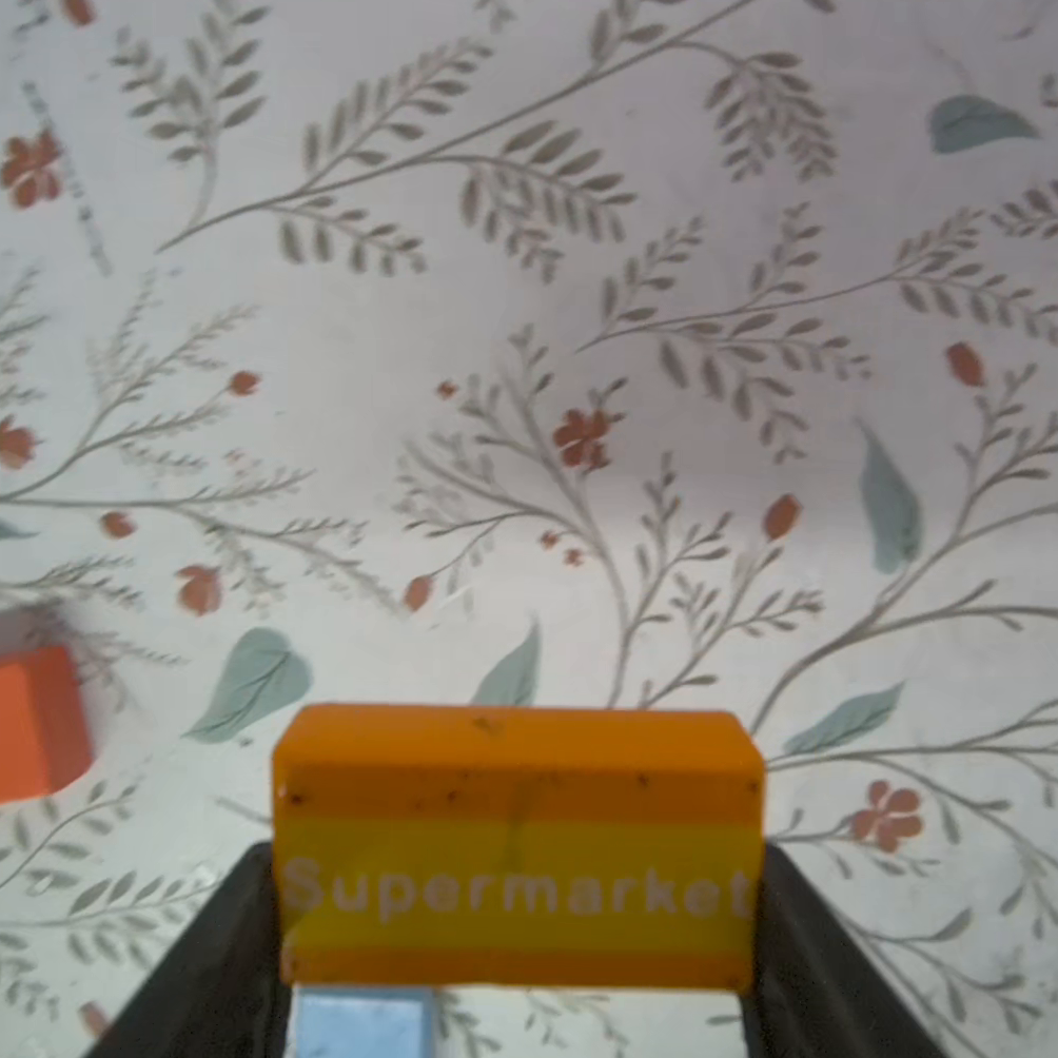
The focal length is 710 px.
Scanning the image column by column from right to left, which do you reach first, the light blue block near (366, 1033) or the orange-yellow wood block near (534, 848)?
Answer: the orange-yellow wood block
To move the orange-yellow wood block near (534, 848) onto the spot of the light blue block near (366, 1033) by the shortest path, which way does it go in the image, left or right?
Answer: left
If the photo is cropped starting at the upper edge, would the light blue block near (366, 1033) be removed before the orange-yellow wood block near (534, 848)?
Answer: no
